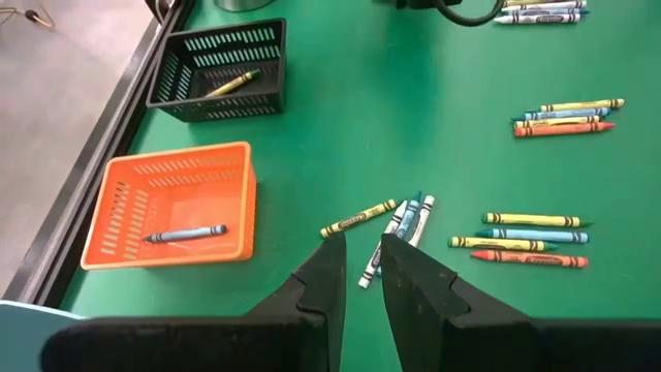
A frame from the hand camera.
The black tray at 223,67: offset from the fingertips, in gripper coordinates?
15.8 centimeters left, 5.6 centimeters up and 37.6 centimeters forward.

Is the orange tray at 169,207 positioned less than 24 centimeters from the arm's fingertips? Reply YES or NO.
NO.

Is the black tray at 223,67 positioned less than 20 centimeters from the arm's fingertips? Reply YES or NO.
NO.

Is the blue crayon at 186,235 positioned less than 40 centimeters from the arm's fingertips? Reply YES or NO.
YES.

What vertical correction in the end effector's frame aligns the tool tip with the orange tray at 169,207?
9.0 centimeters down.

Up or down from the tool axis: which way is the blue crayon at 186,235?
Down.

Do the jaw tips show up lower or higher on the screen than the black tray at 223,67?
Lower.

